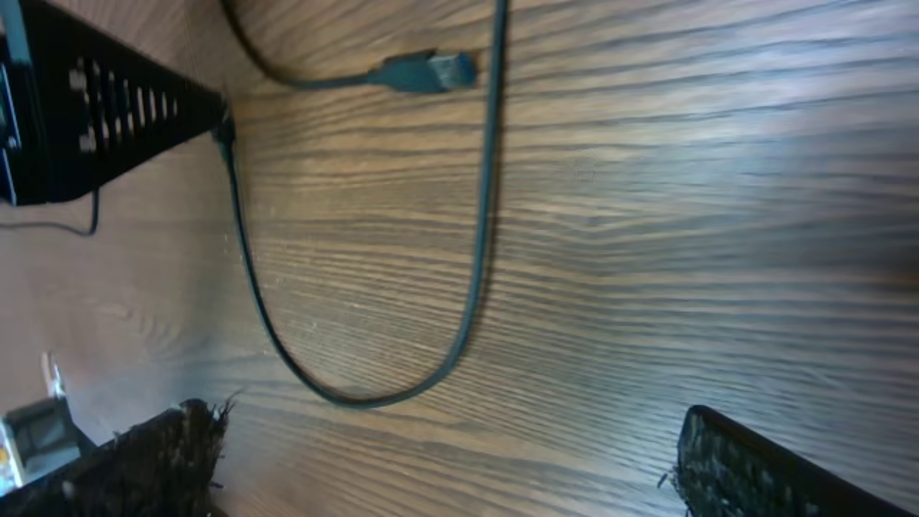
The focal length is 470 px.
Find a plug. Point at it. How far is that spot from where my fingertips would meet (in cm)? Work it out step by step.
Where the fingertips would meet: at (454, 427), depth ≈ 9.5 cm
Plug: at (420, 72), depth ≈ 17.5 cm
Forward = object depth − fingertip depth = 17.5 − 9.5 = 8.0 cm
Right of the fingertips ≈ -1.3 cm
Down from the fingertips ≈ -10.4 cm
Total distance = √(forward² + right² + down²) = √(8.0² + (-1.3)² + (-10.4)²) = 13.2 cm
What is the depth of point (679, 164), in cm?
13.2
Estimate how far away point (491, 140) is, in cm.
16.7
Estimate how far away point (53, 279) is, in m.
0.66
